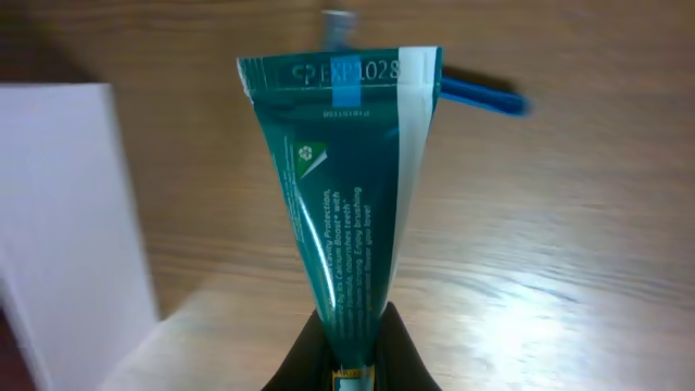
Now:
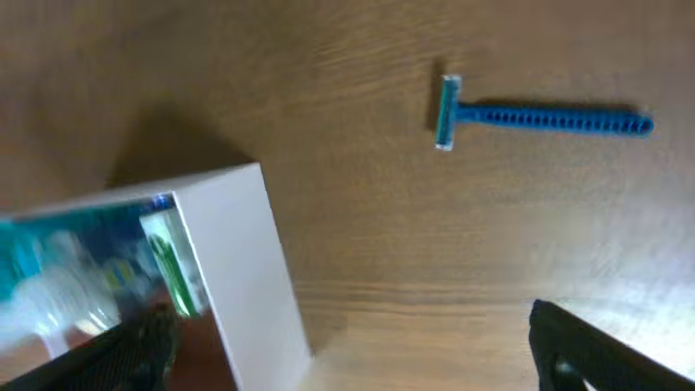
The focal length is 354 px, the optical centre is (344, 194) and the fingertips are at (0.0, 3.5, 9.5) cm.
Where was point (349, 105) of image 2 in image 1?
[224, 26]
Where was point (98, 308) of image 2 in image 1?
out of view
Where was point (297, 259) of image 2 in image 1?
[152, 208]
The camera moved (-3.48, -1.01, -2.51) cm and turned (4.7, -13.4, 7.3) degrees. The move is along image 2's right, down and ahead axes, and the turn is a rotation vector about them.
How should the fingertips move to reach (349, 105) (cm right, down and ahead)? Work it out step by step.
Same point in image 1: (224, 26)
Lens distortion: small
Without the rotation = (224, 26) rotated by (-4.7, 13.4, -7.3) degrees = (297, 78)
Parallax in x = 297 - 349 = -52 px
Pixels from centre = 297 - 344 = -47 px
Depth = (focal length × move right - pixels from centre × move ahead) / parallax = (354 × (-3.48) - (-47) × (-2.51)) / (-52) = (-1231.92 - 117.97) / (-52) = -1349.89 / (-52) = 26.0 cm
Right of the camera = (x - centre x) × depth / focal length = (349 - 344) × 26.0 / 354 = 0.4 cm
Down from the camera = (y - centre y) × depth / focal length = (105 - 194) × 26.0 / 354 = -6.5 cm
From the fingertips = (right, down, depth) - fingertips = (0.4, -6.5, 26.0) - (0.0, 3.5, 9.5) = (0.4, -10.0, 16.5) cm
Between the fingers? no
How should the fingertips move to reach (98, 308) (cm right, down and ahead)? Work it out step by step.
Same point in image 1: out of view, so can't triangulate
Estimated depth ≈ 24.1 cm
Right of the camera ≈ -17.0 cm
Down from the camera ≈ 7.9 cm
From the fingertips = (right, down, depth) - fingertips = (-17.0, 7.9, 24.1) - (0.0, 3.5, 9.5) = (-17.0, 4.4, 14.6) cm
Between the fingers? no
